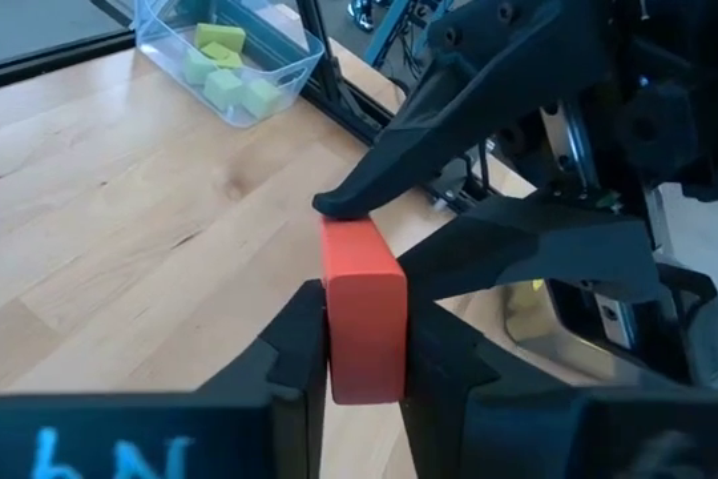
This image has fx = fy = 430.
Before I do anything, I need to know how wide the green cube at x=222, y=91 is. Looks like 4 cm.
